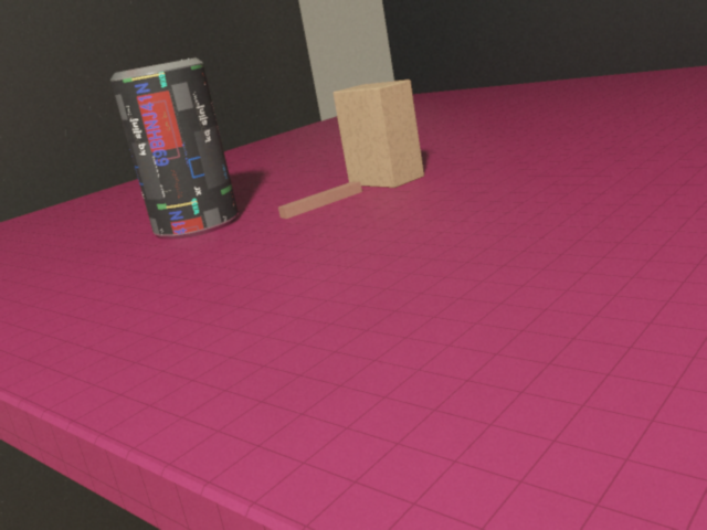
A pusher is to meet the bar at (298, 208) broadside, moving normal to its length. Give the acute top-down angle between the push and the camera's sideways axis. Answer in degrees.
55
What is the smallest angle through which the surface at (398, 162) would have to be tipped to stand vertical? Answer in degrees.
0
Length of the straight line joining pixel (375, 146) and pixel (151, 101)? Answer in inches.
7
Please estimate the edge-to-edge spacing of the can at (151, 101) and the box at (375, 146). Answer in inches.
4
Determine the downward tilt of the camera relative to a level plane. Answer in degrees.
19
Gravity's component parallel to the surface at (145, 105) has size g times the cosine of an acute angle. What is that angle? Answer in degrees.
0
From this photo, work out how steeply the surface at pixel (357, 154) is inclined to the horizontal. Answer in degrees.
90
